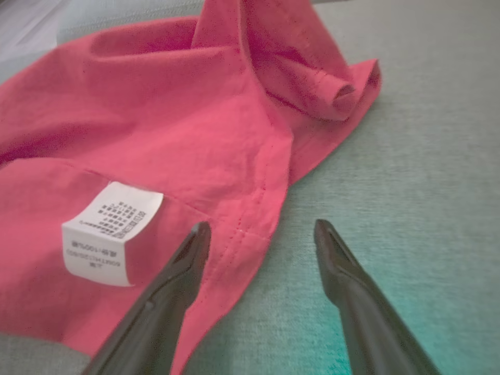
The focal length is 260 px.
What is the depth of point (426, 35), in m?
0.20
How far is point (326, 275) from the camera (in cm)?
8.6
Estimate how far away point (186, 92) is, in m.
0.15
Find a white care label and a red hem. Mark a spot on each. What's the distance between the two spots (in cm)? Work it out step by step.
White care label: pixel (110, 232), depth: about 10.0 cm
Red hem: pixel (248, 238), depth: about 11.4 cm
Gap across the image: about 5.4 cm
Depth gap = 11.4 - 10.0 = 1.4 cm
Distance = sqrt(gap across the image^2 + depth gap^2) = sqrt(5.4^2 + 1.4^2) = 5.6 cm
